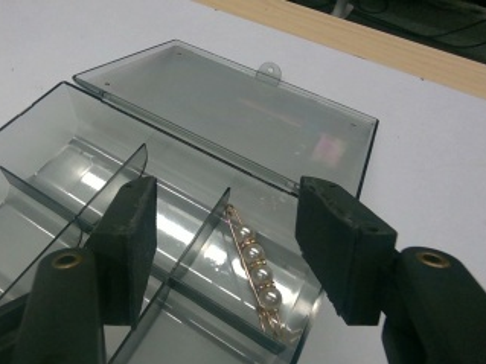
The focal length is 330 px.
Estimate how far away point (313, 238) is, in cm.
9.2
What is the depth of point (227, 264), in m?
0.184
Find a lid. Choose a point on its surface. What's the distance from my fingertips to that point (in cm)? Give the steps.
Where the fingertips would meet: pixel (223, 201), depth ≈ 11.2 cm
Lid: pixel (265, 125), depth ≈ 24.7 cm
Forward = object depth - fingertip depth = 24.7 - 11.2 = 13.5 cm
Right of the fingertips ≈ 4.2 cm
Down from the fingertips ≈ -4.9 cm
Distance = sqrt(forward^2 + right^2 + down^2) = sqrt(13.5^2 + 4.2^2 + (-4.9)^2) = 15.0 cm
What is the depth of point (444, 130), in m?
0.251
